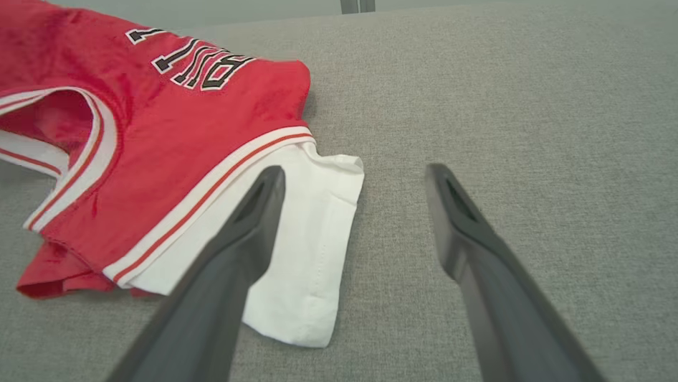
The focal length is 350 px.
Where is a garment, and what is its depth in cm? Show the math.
Position in the image: (108, 102)
Edge pixels: (50, 296), (143, 26)
Apparent size = √((143 − 50)² + (296 − 26)²) = 286 px
Physical size ≈ 21.6 cm
Distance from the camera = focal length × physical size / apparent size = 350 × 21.6 / 286 = 26.4 cm
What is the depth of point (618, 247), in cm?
20.2
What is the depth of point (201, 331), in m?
0.06
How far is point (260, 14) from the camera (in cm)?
78.7
